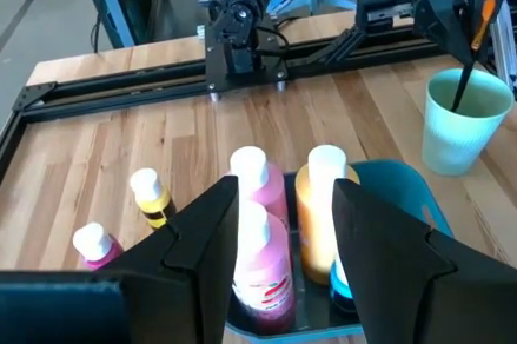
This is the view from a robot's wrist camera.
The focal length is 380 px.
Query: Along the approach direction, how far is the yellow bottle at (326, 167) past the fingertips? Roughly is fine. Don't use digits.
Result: six inches
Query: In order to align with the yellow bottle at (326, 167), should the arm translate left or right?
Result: right
